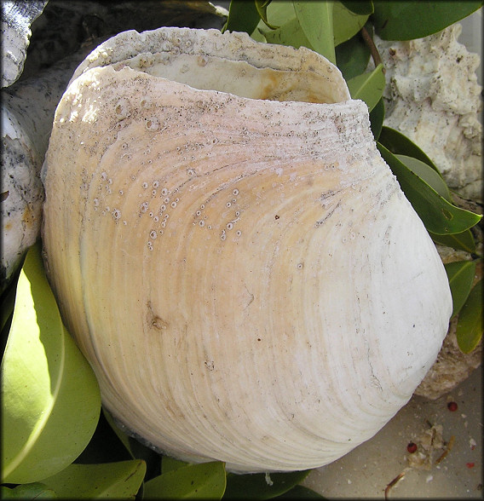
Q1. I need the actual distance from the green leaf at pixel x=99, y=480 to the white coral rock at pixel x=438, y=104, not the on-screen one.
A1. 19.8 cm.

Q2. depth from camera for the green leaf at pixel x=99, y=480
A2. 27.9 cm.

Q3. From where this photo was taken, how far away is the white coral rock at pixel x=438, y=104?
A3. 34.2 cm.

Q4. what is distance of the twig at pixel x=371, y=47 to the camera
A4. 33.4 cm.

